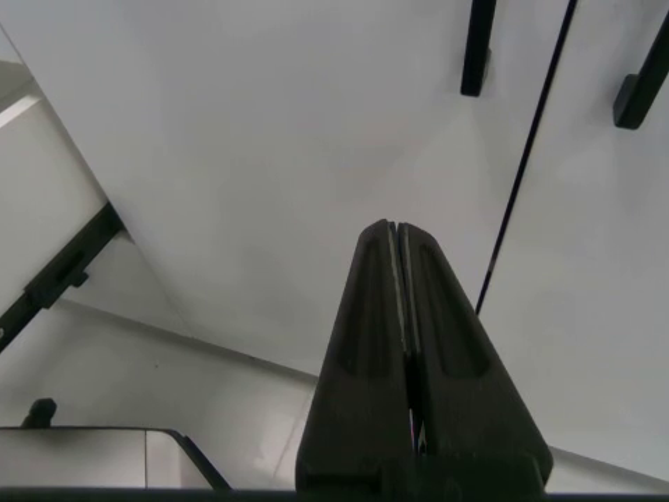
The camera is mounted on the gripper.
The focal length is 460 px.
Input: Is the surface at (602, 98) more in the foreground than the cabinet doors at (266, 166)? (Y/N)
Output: Y
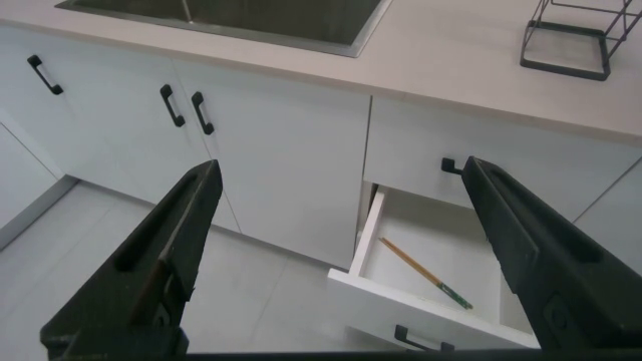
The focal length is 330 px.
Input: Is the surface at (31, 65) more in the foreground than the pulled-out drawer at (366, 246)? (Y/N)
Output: N
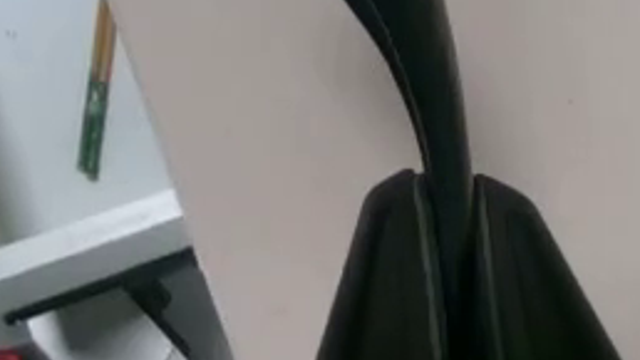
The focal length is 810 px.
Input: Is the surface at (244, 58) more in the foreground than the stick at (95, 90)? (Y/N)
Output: Y
